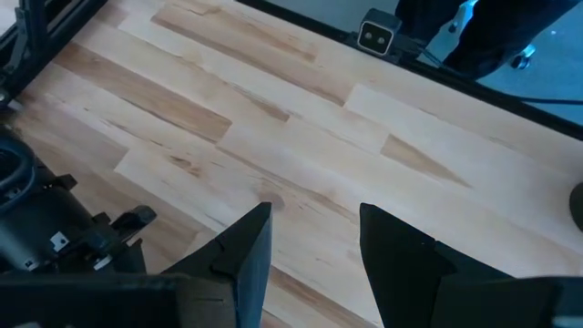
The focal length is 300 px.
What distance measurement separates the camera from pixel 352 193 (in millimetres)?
363

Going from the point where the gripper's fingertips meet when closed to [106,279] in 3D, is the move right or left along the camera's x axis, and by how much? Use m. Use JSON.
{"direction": "left", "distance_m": 0.032}

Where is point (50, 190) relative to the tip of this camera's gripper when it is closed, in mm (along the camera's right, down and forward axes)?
(-206, 1, 125)

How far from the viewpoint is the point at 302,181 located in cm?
36.9

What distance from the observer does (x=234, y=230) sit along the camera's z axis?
0.264 ft

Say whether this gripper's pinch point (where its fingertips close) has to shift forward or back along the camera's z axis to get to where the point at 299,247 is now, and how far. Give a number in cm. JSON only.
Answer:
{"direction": "forward", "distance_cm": 23.5}

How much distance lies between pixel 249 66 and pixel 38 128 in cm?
30.5

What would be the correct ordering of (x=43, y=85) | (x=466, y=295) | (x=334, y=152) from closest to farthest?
(x=466, y=295), (x=334, y=152), (x=43, y=85)

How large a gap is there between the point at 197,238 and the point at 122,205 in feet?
0.350

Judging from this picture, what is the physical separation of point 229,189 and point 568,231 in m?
0.406

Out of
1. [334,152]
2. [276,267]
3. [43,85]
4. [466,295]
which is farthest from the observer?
[43,85]

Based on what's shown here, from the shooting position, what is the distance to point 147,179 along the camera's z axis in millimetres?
376

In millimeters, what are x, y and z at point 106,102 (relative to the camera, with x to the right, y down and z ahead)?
(-266, -91, 416)

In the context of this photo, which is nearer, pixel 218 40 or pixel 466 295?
pixel 466 295

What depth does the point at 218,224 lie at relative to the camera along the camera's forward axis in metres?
0.355

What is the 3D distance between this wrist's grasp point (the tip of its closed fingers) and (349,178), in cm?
26.6

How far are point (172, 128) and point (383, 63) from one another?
12.08 inches

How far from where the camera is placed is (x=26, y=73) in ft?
1.383

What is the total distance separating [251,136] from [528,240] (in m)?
0.356

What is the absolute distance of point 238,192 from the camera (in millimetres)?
367

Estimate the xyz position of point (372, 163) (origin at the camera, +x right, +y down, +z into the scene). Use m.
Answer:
(0.099, -0.004, 0.374)

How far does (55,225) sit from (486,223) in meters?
0.432

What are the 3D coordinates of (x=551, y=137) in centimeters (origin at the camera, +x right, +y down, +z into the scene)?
(33.3, -3.8, 37.7)

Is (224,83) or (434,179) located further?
(224,83)

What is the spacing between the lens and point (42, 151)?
0.394 meters

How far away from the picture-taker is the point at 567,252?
1.098 feet
